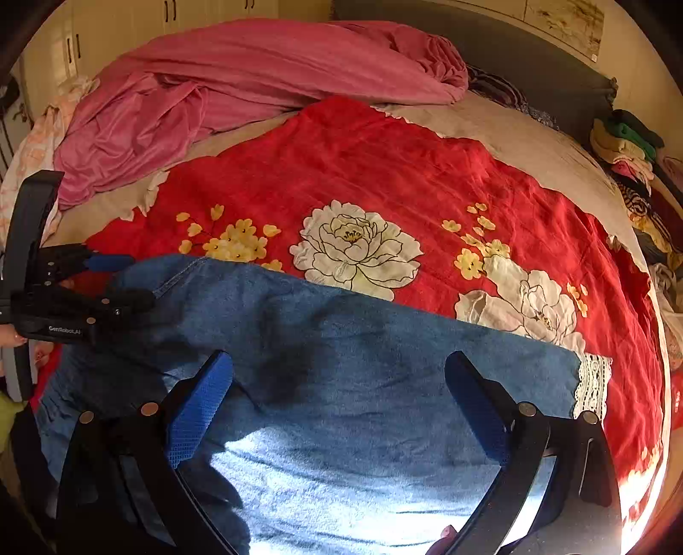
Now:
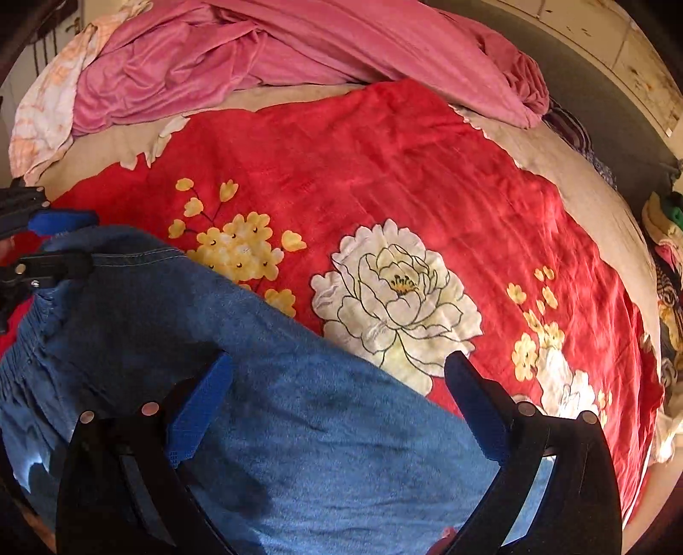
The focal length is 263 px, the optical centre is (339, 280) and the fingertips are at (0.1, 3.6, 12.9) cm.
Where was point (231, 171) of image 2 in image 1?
[215, 198]
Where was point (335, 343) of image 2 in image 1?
[316, 282]
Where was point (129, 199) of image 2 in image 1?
[140, 240]
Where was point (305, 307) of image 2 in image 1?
[289, 266]
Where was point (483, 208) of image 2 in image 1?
[411, 176]
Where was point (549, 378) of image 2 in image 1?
[501, 276]
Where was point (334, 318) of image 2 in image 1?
[310, 267]
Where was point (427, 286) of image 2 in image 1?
[370, 233]
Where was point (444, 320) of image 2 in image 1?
[389, 250]
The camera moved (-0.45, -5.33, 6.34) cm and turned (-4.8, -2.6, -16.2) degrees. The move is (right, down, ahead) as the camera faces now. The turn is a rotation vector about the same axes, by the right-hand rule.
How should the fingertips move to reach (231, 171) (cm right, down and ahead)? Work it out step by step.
Match in image 1: (215, 198)
Lens distortion: too large to triangulate
Depth by eye ≈ 17.8 cm
Right of the camera ≈ -8.3 cm
Down from the camera ≈ -8.4 cm
Offset = (right, down, depth) - fingertips = (-8.3, -8.4, 17.8) - (0.1, 3.6, 12.9) = (-8.4, -12.0, 4.9) cm
Between the fingers? no
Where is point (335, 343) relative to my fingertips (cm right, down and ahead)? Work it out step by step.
Match in image 1: (316, 282)
Lens distortion: small
Corrected for the turn = (316, 282) rotated by (4.8, 2.6, 16.2) degrees = (331, 255)
Parallax in y = 255 - 343 = -88 px
Pixels from centre = 255 - 280 = -25 px
Depth = (focal length * move down - pixels from centre * move ahead) / parallax = (263 * (-5.33) - (-25) * 6.34) / (-88) = (-1401.79 - (-158.5)) / (-88) = -1243.29 / (-88) = 14.1 cm
Right of the camera = (x - centre x) * depth / focal length = (335 - 339) * 14.1 / 263 = -0.2 cm
Down from the camera = (y - centre y) * depth / focal length = (343 - 280) * 14.1 / 263 = 3.4 cm
Offset = (right, down, depth) - fingertips = (-0.2, 3.4, 14.1) - (0.1, 3.6, 12.9) = (-0.3, -0.2, 1.2) cm
Between the fingers? maybe
